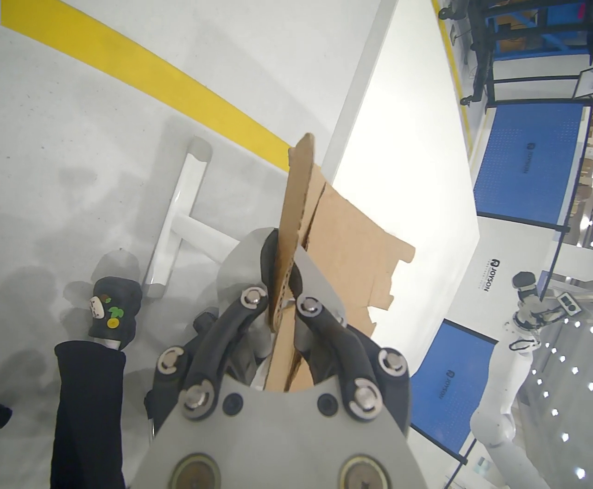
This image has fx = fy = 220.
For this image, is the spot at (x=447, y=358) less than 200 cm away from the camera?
no
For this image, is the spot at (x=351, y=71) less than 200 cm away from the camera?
yes
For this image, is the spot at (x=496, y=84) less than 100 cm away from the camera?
no
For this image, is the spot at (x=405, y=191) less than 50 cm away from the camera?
yes
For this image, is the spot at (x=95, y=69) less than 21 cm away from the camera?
no
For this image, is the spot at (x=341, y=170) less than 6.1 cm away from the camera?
no
